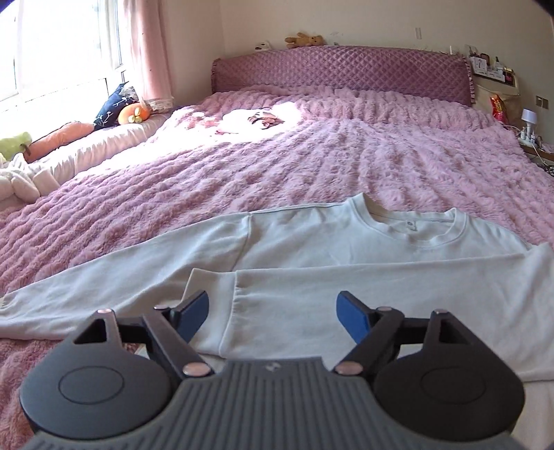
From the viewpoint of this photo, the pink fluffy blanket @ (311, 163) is 632 mm away.
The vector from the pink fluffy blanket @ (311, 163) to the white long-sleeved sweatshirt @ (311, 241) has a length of 362 mm.
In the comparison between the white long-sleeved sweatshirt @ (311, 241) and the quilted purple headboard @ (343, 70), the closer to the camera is the white long-sleeved sweatshirt.
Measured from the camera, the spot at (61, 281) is 294 mm away.
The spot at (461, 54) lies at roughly 1242 mm from the camera.
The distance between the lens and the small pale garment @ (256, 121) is 1202 mm.
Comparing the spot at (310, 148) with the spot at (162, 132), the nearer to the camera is the spot at (310, 148).
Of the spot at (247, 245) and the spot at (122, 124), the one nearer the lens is the spot at (247, 245).
